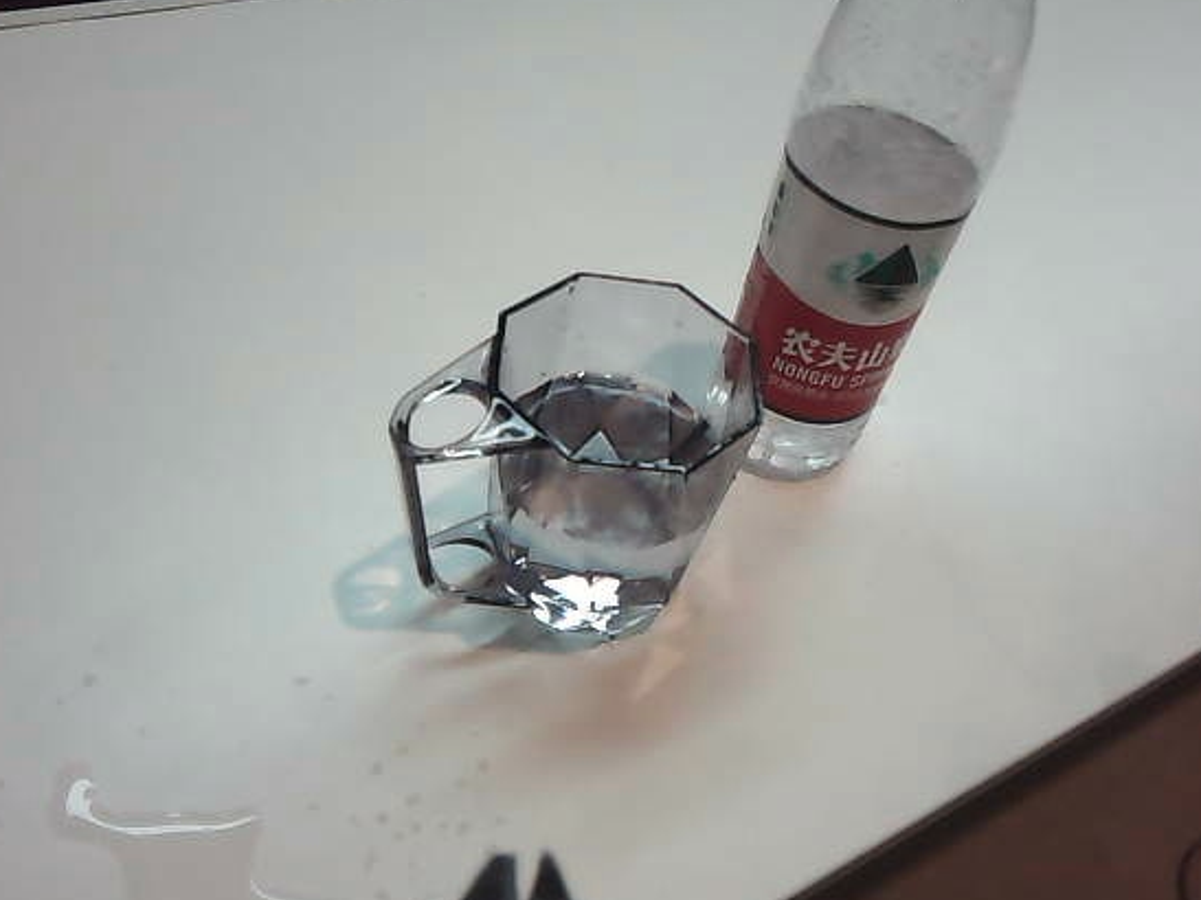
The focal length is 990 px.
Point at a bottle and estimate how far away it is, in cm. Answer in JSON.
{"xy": [912, 82], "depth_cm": 26.9}
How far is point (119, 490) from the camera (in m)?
0.352
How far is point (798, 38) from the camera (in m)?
0.639
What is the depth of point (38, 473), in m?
0.352
